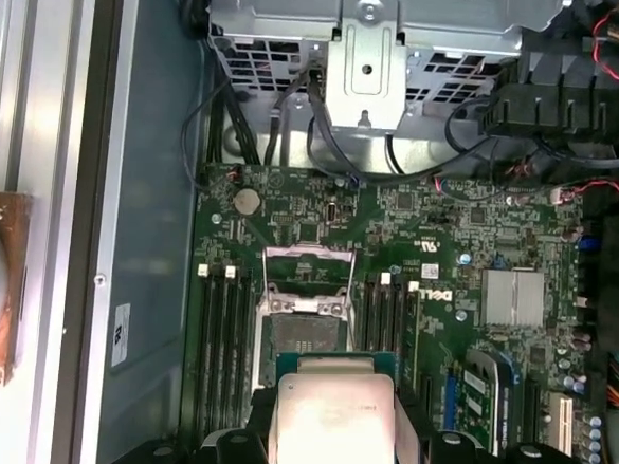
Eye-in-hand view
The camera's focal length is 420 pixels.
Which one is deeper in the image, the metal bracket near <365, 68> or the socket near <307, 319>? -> The socket.
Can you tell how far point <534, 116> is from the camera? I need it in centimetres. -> 25.8 centimetres.
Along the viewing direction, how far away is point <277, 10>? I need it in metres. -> 0.255 metres.
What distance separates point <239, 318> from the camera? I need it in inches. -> 12.7 inches.
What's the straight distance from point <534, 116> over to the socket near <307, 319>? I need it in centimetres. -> 20.8 centimetres.
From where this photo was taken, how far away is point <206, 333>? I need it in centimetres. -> 32.2 centimetres.
